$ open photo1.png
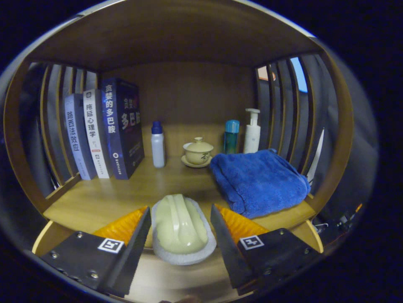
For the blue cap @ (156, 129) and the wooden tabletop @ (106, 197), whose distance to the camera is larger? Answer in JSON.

{"result": "blue cap"}

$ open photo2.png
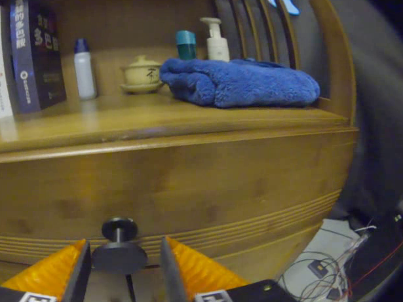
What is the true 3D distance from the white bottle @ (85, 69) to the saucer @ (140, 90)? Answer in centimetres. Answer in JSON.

{"result_cm": 11.1}

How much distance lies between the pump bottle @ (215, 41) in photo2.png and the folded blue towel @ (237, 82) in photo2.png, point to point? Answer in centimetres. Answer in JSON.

{"result_cm": 26.1}

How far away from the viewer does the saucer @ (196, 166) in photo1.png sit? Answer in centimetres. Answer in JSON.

{"result_cm": 35.2}

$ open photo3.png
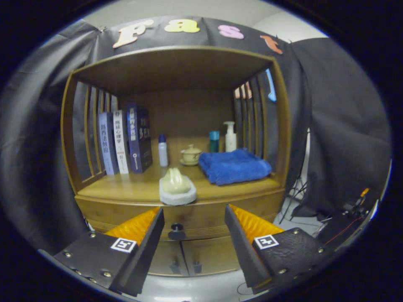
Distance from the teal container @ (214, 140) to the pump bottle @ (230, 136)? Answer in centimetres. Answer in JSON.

{"result_cm": 7.2}

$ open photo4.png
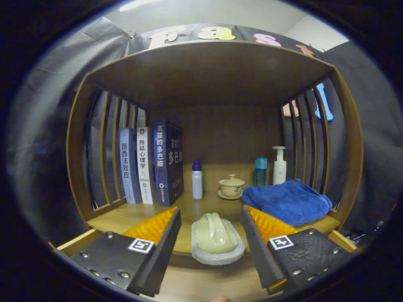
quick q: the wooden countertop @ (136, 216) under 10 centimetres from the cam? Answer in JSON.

{"result": false}

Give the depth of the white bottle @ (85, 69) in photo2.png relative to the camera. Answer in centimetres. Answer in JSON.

{"result_cm": 31.3}

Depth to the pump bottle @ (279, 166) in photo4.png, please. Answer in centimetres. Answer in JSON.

{"result_cm": 38.3}

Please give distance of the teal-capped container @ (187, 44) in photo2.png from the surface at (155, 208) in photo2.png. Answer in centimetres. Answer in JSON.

{"result_cm": 35.5}

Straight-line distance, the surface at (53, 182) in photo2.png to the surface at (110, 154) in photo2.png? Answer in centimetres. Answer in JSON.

{"result_cm": 4.5}

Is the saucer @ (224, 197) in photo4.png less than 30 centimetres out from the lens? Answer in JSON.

{"result": false}

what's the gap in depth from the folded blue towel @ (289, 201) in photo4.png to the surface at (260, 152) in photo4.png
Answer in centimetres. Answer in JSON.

{"result_cm": 25.9}

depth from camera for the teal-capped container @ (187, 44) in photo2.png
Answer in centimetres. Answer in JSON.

{"result_cm": 36.4}

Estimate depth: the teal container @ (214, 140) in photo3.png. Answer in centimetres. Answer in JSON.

{"result_cm": 52.2}

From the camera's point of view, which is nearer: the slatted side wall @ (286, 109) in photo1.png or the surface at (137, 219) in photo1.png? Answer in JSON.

{"result": "surface at (137, 219) in photo1.png"}

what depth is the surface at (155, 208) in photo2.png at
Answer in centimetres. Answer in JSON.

{"result_cm": 14.5}

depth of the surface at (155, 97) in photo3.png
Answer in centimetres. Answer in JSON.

{"result_cm": 55.0}

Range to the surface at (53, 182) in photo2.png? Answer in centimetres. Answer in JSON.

{"result_cm": 11.3}

